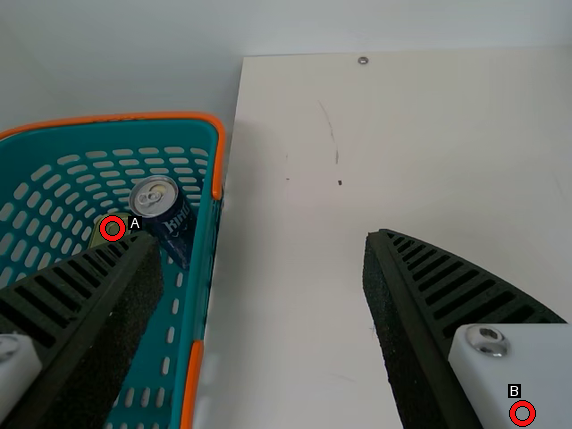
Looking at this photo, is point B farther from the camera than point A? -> no
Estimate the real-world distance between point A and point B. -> 51.4 centimeters
